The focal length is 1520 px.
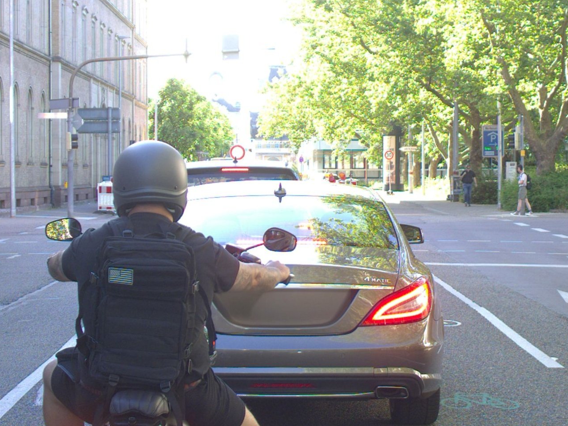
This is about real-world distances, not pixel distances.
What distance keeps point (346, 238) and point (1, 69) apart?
4090cm

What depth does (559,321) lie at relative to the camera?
1555cm

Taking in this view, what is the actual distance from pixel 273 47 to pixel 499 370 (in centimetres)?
4058

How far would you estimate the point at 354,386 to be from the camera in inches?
308

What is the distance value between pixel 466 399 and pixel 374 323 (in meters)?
2.43

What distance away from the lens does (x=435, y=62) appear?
7171cm

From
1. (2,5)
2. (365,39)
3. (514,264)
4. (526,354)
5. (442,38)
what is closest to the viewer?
(526,354)

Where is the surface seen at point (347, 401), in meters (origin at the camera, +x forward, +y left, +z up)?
(7.99, -0.33, -0.98)

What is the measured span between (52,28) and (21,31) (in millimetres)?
6599

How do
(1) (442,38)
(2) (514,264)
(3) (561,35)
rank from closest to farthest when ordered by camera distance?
(2) (514,264)
(3) (561,35)
(1) (442,38)

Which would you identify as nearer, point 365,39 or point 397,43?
point 397,43

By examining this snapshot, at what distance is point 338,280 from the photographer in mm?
8024

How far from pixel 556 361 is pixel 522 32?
173ft

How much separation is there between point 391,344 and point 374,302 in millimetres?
243

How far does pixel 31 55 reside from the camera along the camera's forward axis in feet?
175

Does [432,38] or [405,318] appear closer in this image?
[405,318]

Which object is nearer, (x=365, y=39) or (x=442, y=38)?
(x=442, y=38)

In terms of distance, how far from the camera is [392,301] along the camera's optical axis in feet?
26.5

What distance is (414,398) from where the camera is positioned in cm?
800

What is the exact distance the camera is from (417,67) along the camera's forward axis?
72555 mm

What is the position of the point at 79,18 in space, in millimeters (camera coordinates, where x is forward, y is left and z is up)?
(63332, 8510, 8030)

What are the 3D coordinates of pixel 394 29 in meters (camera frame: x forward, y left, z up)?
(70.61, -5.15, 8.44)

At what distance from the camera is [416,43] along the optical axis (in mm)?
70794
